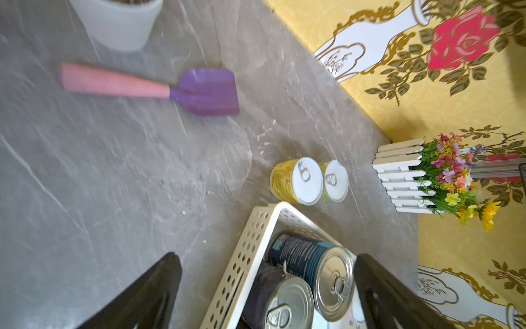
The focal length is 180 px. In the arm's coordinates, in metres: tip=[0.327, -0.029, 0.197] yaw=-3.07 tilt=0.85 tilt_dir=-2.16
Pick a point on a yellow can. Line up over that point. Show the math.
Yellow can: at (296, 177)
Spot straight below the gripper: (183, 219)
Error right in the image ~ 0.156 m
Error up in the image ~ 0.057 m
Image right, in the arm's axes = (cos(yaw), sin(yaw)) = (cos(-3.07), sin(-3.07)) = (-0.997, -0.072)
Image up, in the arm's axes = (-sin(yaw), cos(yaw)) = (0.072, -0.997)
Move = error right * image right + error up * image up = 0.156 * (-0.997, -0.072) + 0.057 * (0.072, -0.997) = (-0.151, -0.068) m
Target = tip + move = (0.327, -0.029) + (-0.151, -0.068) = (0.176, -0.097) m
Distance to move = sqrt((-0.151)**2 + (-0.068)**2) = 0.166 m
Lined up before the move (within 0.02 m)? 0.166 >= 0.02, so no
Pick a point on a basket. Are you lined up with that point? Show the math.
Basket: at (272, 218)
Spot straight below the gripper: (183, 219)
Error right in the image ~ 0.091 m
Error up in the image ~ 0.003 m
Image right, in the arm's axes = (cos(yaw), sin(yaw)) = (cos(-3.07), sin(-3.07)) = (-0.997, -0.072)
Image up, in the arm's axes = (-sin(yaw), cos(yaw)) = (0.072, -0.997)
Move = error right * image right + error up * image up = 0.091 * (-0.997, -0.072) + 0.003 * (0.072, -0.997) = (-0.091, -0.010) m
Target = tip + move = (0.327, -0.029) + (-0.091, -0.010) = (0.236, -0.039) m
Distance to move = sqrt((-0.091)**2 + (-0.010)**2) = 0.092 m
Lined up (within 0.02 m)? 0.092 >= 0.02, so no
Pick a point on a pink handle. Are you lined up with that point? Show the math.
Pink handle: at (83, 79)
Spot straight below the gripper: (183, 219)
Error right in the image ~ -0.113 m
Error up in the image ~ 0.142 m
Image right, in the arm's axes = (cos(yaw), sin(yaw)) = (cos(-3.07), sin(-3.07)) = (-0.997, -0.072)
Image up, in the arm's axes = (-sin(yaw), cos(yaw)) = (0.072, -0.997)
Move = error right * image right + error up * image up = -0.113 * (-0.997, -0.072) + 0.142 * (0.072, -0.997) = (0.123, -0.133) m
Target = tip + move = (0.327, -0.029) + (0.123, -0.133) = (0.450, -0.162) m
Distance to move = sqrt(0.123**2 + (-0.133)**2) = 0.181 m
Lined up (within 0.02 m)? 0.181 >= 0.02, so no
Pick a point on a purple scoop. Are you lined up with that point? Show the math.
Purple scoop: at (205, 91)
Spot straight below the gripper: (183, 219)
Error right in the image ~ 0.017 m
Error up in the image ~ 0.176 m
Image right, in the arm's axes = (cos(yaw), sin(yaw)) = (cos(-3.07), sin(-3.07)) = (-0.997, -0.072)
Image up, in the arm's axes = (-sin(yaw), cos(yaw)) = (0.072, -0.997)
Move = error right * image right + error up * image up = 0.017 * (-0.997, -0.072) + 0.176 * (0.072, -0.997) = (-0.004, -0.177) m
Target = tip + move = (0.327, -0.029) + (-0.004, -0.177) = (0.323, -0.206) m
Distance to move = sqrt((-0.004)**2 + (-0.177)**2) = 0.177 m
Lined up (within 0.02 m)? 0.177 >= 0.02, so no
